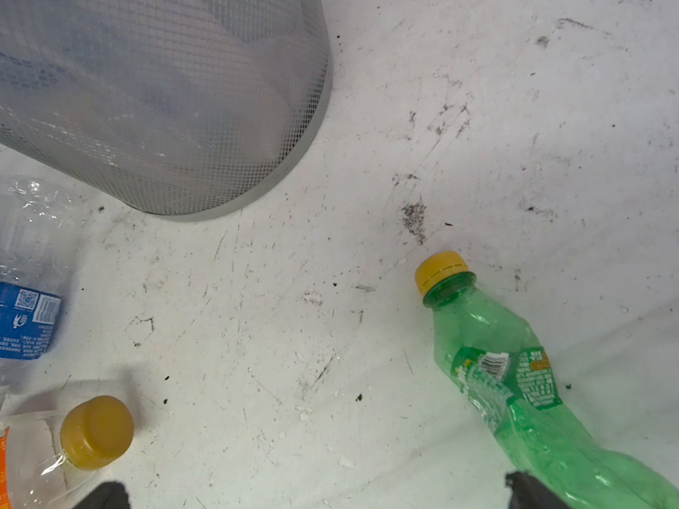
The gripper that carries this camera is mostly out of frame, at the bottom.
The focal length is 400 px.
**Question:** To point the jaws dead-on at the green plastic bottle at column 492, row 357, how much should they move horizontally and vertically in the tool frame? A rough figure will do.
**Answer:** right by 9cm / down by 3cm

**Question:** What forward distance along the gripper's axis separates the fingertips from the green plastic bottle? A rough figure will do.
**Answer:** 9cm

